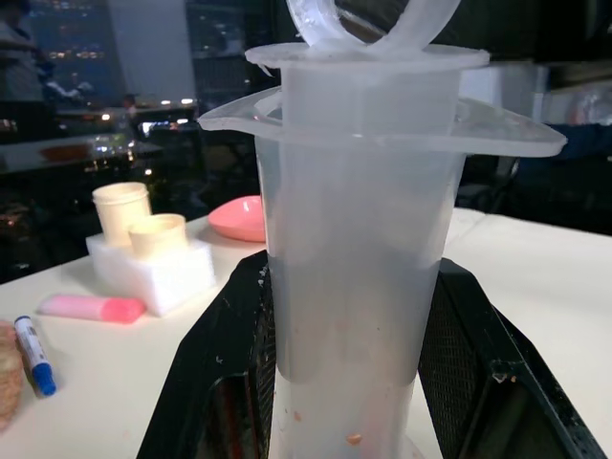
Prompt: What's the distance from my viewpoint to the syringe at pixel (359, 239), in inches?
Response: ~2.5 in

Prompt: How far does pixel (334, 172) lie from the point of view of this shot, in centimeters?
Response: ~6.2 cm

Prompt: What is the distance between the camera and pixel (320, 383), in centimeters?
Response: ~8.0 cm

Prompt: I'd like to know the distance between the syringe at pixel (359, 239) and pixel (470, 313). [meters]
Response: ~0.024 m

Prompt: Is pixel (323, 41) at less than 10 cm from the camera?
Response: yes

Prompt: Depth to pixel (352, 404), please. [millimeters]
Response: ~81 mm

